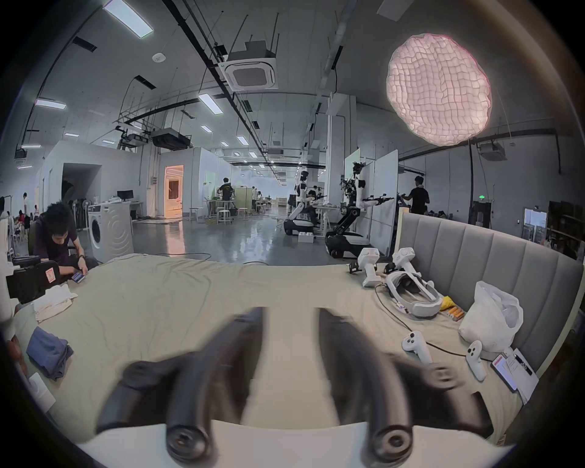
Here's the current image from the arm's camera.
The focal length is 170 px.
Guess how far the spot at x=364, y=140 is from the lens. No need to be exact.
241 inches
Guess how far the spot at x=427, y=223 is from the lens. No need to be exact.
29 inches
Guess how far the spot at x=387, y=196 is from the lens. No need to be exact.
97 inches
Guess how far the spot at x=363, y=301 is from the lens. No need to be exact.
25 inches
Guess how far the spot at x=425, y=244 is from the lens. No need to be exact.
30 inches
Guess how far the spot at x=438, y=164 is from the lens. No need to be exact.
221 inches
